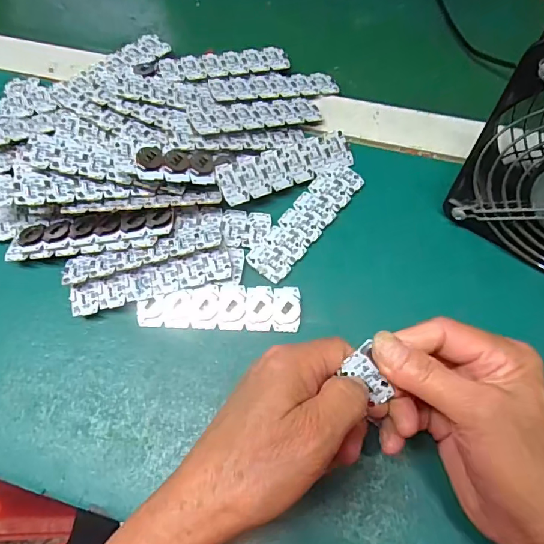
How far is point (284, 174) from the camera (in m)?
0.329
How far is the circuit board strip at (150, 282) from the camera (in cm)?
30.3
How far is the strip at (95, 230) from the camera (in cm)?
31.8
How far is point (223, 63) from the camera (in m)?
0.372
